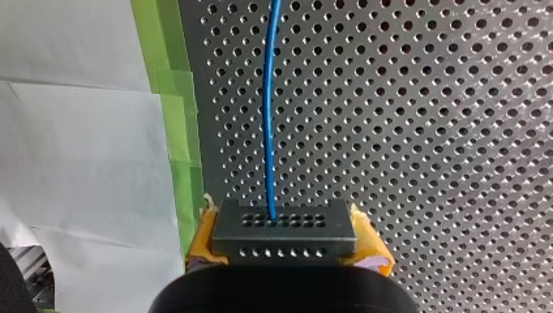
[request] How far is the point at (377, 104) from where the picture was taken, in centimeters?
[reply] 38.8 cm
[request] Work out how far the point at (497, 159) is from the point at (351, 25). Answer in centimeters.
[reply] 19.6 cm
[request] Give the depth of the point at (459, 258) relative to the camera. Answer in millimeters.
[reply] 456 mm
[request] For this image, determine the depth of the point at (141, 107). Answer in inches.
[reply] 17.6 in
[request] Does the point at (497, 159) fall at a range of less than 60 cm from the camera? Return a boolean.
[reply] true
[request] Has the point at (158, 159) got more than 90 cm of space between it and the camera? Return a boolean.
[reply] false
